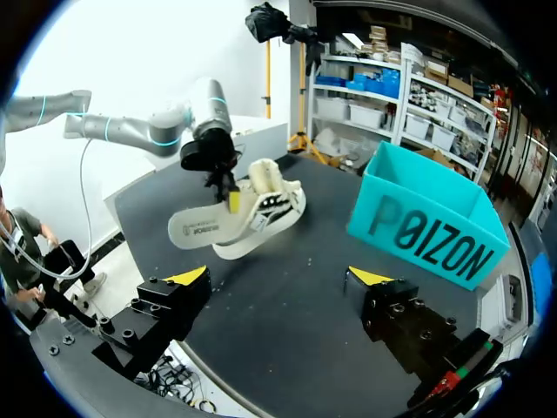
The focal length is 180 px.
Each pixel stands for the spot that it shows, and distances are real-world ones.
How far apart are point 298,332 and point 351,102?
94.53 inches

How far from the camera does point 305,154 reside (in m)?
2.419

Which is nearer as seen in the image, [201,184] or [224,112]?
[224,112]

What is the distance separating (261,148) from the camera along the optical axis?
62.1cm

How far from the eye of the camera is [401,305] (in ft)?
0.201

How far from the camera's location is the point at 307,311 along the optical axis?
264 mm

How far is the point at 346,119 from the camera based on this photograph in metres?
2.039

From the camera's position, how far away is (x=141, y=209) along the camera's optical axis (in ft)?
1.549

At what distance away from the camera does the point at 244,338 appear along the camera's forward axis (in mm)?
226

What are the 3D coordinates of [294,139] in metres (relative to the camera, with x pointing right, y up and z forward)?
(0.191, 0.863, 2.268)

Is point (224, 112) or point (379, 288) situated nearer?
point (379, 288)

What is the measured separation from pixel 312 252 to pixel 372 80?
2202 mm

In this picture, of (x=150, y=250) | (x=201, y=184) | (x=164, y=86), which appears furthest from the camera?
(x=164, y=86)

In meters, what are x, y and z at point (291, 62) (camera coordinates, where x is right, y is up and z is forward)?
(0.142, 1.815, 1.793)

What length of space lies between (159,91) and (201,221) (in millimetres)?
1494

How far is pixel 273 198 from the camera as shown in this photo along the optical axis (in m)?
0.366

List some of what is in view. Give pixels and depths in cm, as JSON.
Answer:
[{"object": "shoe", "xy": [271, 204], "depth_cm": 36.5}, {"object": "teal shoebox", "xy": [426, 239], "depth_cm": 27.2}]

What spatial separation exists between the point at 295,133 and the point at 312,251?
91.84 inches
